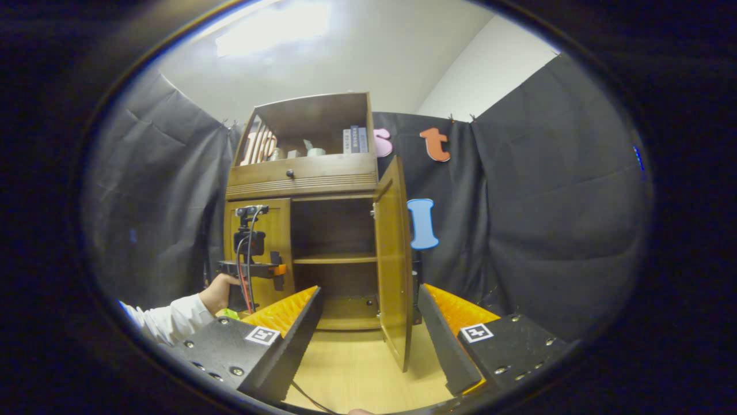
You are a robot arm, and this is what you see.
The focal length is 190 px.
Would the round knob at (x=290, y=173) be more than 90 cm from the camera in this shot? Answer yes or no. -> no
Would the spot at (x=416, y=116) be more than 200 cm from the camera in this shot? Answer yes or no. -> no
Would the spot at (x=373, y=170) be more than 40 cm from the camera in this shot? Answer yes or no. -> yes
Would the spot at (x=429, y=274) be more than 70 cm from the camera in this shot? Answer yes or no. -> yes
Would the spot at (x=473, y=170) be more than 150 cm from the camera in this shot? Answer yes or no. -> no
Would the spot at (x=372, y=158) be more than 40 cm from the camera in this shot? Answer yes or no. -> yes
